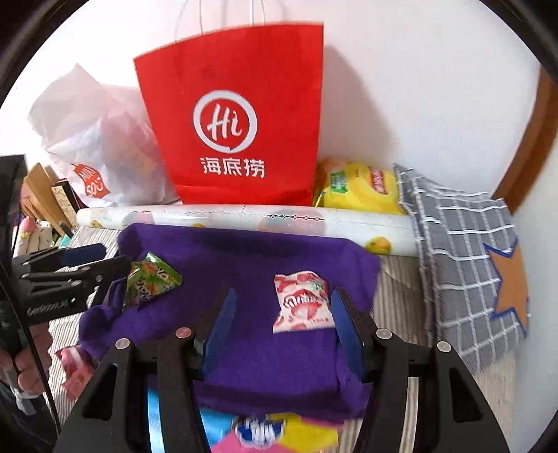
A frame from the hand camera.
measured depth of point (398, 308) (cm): 23.6
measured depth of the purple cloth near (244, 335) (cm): 21.6
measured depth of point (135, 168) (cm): 27.9
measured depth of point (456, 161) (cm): 30.2
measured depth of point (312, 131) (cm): 21.5
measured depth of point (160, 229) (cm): 27.8
